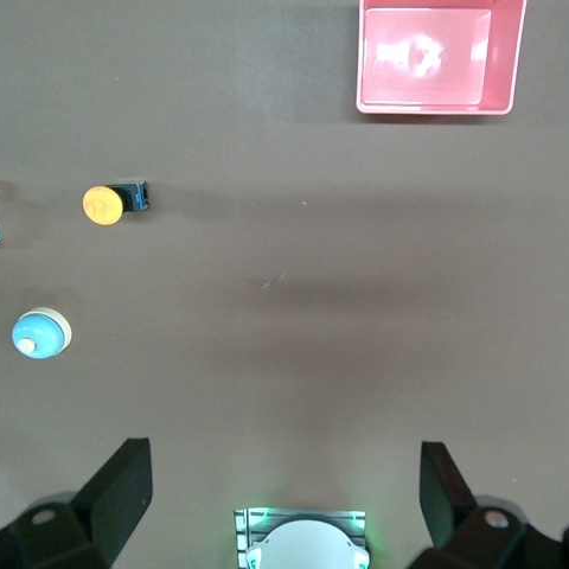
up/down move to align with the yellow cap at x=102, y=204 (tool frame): 4 in up.
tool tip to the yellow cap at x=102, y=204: 15 in.
